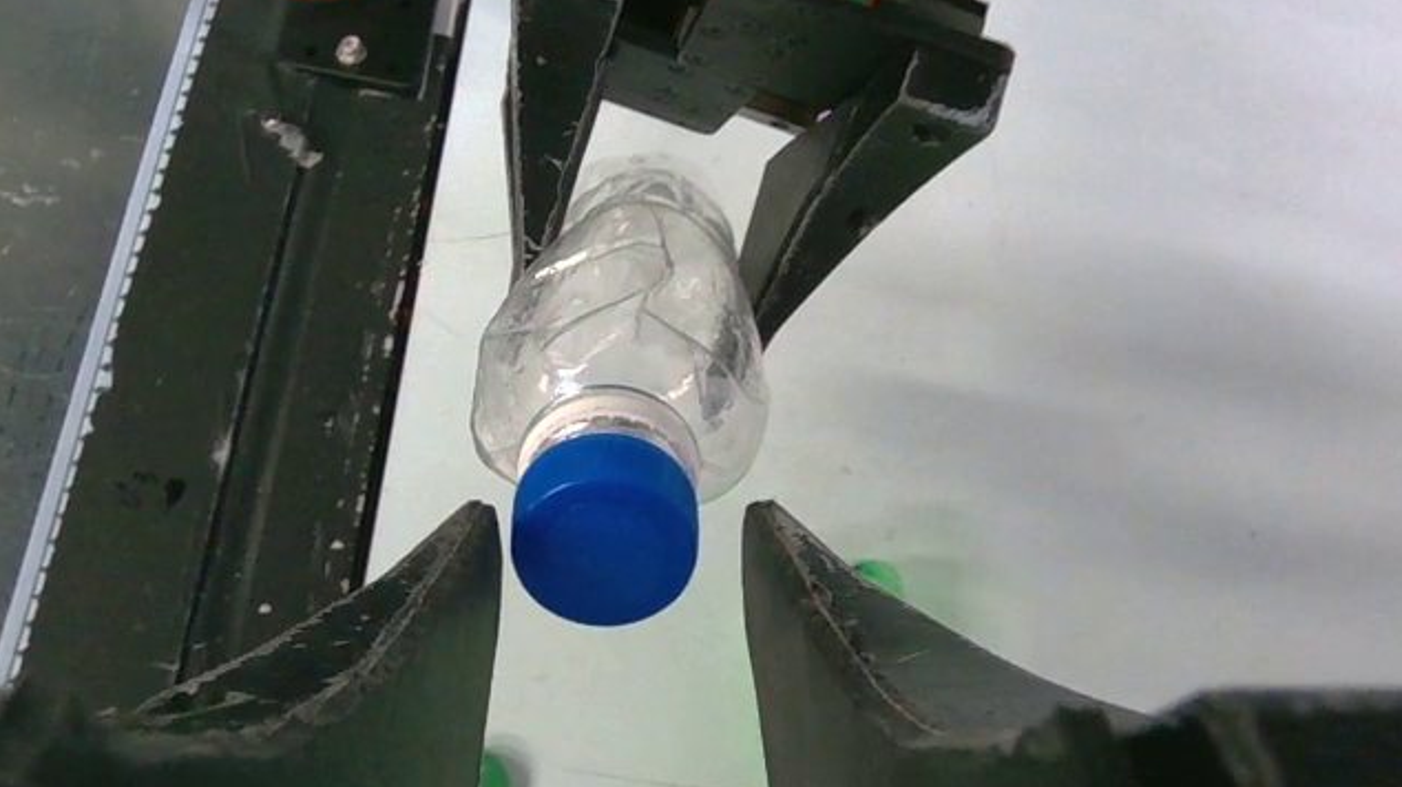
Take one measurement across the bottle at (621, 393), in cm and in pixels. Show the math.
Real span ≈ 6.1 cm
Endpoints: (489, 324), (751, 462)
Span in the image = √((751 - 489)² + (462 - 324)²) = 296 px
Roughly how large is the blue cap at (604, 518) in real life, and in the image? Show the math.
Real span ≈ 3.0 cm
Endpoints: (604, 434), (604, 624)
Span in the image = 624 - 434 = 190 px
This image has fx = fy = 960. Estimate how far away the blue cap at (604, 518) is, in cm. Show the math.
Depth = focal length × real span / span in the image = 960 × 3.0 / 190 = 15.2 cm
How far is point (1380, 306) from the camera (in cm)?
57.7
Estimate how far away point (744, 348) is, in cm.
19.8
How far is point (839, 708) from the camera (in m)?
0.077
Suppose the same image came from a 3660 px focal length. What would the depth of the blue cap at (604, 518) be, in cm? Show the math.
Depth = focal length × real span / span in the image = 3660 × 3.0 / 190 = 57.8 cm
